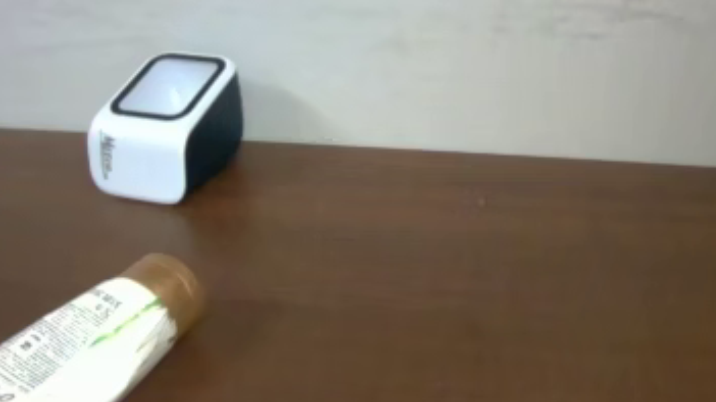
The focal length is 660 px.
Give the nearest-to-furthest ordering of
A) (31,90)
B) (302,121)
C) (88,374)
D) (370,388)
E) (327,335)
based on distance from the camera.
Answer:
(88,374), (370,388), (327,335), (302,121), (31,90)

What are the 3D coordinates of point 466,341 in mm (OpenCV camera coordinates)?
(63, 82, 378)

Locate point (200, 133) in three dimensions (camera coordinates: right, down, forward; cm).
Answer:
(-12.2, -5.3, 53.9)

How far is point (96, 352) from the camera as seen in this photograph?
1.081 ft

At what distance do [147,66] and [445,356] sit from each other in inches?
15.01

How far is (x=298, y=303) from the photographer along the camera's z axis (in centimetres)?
41.9

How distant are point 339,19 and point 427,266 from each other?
25.5cm

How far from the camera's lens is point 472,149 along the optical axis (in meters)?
0.621

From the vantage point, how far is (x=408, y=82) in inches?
23.81

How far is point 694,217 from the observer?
0.502 m

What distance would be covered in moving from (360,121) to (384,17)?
3.94 inches

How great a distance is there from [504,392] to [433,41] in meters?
0.341

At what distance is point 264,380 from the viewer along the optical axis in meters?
0.358

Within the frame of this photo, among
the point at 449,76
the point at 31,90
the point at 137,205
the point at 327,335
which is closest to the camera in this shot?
the point at 327,335

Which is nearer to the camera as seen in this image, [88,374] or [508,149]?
[88,374]

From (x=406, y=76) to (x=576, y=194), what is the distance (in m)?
0.185

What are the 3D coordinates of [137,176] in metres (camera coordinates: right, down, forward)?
(-0.172, -0.019, 0.539)

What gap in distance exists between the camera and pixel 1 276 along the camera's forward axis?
459 mm

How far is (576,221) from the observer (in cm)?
50.1

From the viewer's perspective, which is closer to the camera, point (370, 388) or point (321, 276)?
point (370, 388)

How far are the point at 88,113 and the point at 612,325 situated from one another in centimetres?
53.9

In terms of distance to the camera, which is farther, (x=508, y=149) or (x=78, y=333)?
(x=508, y=149)

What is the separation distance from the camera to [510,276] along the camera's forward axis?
0.437m
